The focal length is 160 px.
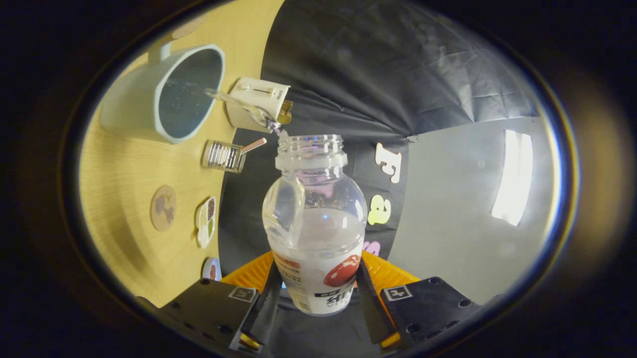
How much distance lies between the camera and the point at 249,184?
745 mm

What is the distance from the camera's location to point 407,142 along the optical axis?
1453mm

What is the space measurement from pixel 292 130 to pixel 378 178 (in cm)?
74.1

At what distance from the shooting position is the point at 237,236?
684mm

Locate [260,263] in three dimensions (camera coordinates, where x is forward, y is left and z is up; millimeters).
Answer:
(105, 48, -69)

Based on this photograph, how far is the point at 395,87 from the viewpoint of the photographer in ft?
2.342

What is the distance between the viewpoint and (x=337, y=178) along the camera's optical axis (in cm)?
9.2

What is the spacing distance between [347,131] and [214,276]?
1159mm

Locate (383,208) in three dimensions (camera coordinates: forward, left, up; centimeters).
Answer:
(122.6, -48.6, -20.8)

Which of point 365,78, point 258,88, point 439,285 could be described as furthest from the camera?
point 365,78

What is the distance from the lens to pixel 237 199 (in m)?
0.709

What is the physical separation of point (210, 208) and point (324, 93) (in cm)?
91.7

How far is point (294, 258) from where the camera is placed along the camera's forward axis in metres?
0.083

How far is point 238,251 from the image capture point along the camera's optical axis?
0.672m

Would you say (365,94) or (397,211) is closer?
(365,94)

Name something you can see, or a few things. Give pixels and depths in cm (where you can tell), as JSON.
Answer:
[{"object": "tilted juice bottle", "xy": [315, 223], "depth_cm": 8.2}, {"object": "cup", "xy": [164, 95]}, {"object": "table", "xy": [125, 168]}]

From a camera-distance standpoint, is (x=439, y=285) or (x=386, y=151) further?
(x=386, y=151)

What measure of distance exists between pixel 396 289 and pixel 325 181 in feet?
0.265
